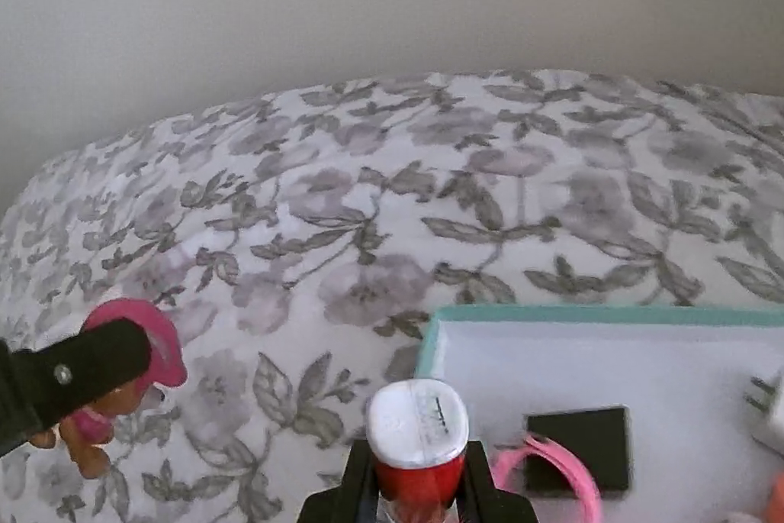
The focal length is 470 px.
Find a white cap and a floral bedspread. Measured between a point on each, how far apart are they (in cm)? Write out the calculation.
White cap: at (417, 424), depth ≈ 9.4 cm
Floral bedspread: at (303, 228), depth ≈ 35.8 cm
Offset across the image ≈ 13.2 cm
Depth offset = 35.8 - 9.4 = 26.4 cm
Total distance = √(offset across the image² + depth offset²) = √(13.2² + 26.4²) = 29.5 cm
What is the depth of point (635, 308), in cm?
23.4
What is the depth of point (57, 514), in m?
0.272
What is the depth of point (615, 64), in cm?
41.6
